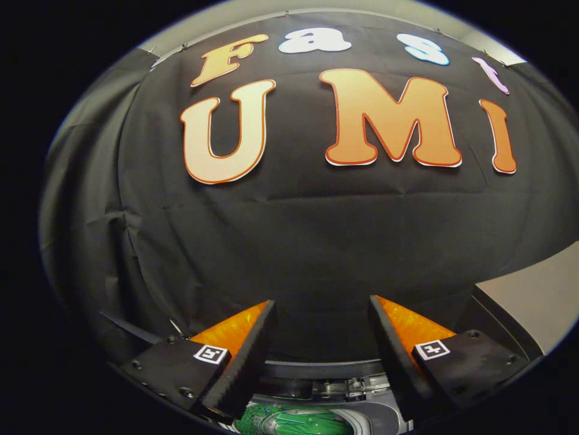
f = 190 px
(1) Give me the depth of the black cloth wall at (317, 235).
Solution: ~48.6 centimeters
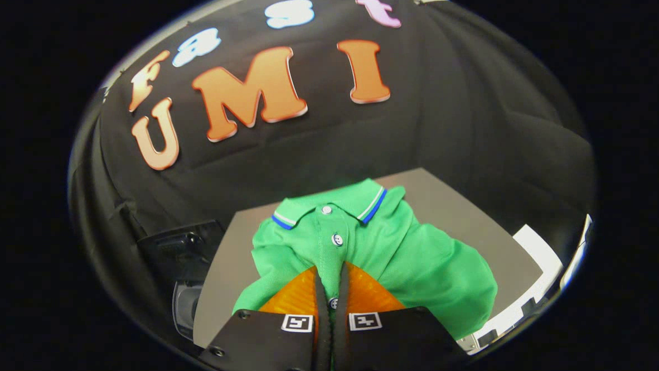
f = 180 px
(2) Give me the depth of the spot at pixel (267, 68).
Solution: ~46.5 centimeters
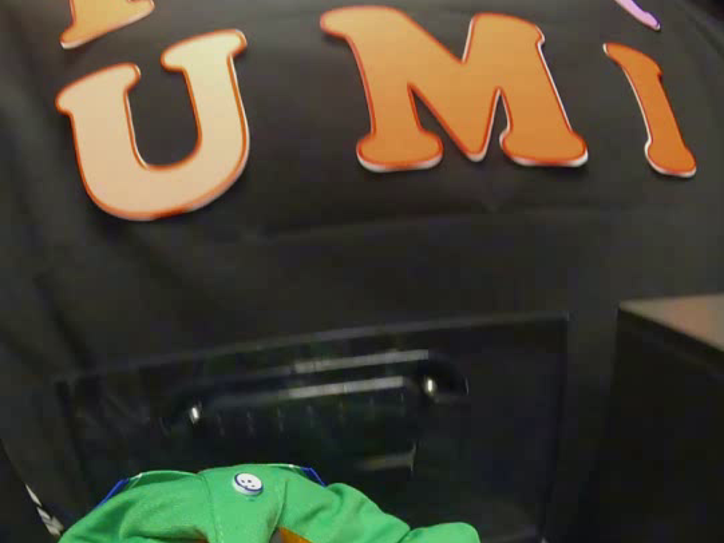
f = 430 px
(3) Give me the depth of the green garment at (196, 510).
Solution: ~11.2 centimeters
